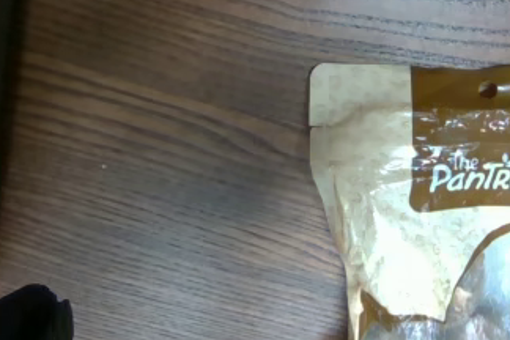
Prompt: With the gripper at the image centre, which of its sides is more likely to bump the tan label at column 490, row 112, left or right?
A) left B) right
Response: B

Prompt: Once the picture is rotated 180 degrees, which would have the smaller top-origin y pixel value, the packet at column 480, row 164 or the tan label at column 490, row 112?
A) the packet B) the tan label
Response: A

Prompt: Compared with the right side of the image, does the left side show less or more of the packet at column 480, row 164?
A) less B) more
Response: A

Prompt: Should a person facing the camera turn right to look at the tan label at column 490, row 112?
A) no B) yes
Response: A

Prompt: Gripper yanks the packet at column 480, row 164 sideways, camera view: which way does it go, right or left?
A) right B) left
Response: B

